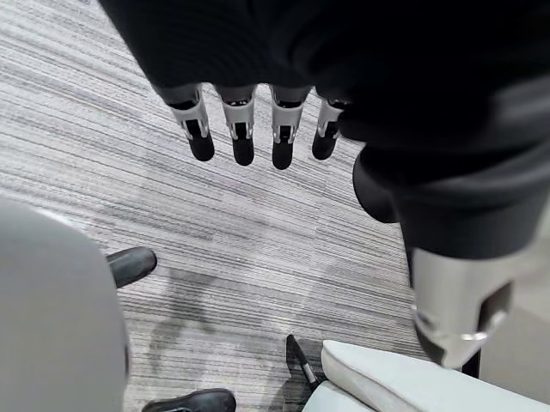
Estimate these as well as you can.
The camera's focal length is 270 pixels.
- Which has the lower depth value, the spot at pixel (97, 115) or the spot at pixel (90, 344)?
- the spot at pixel (90, 344)
- What's the spatial distance between the spot at pixel (293, 199) and the spot at pixel (194, 161)? Report lengths in centimetres.
- around 26.4 centimeters
- how far between the spot at pixel (293, 243) and the spot at pixel (94, 22)
Report lengths in centimetres.
- around 67.4 centimeters
- What depth would a depth sensor at the camera report for the spot at pixel (293, 243)? Report lengths in centimetres.
- around 70.8 centimeters
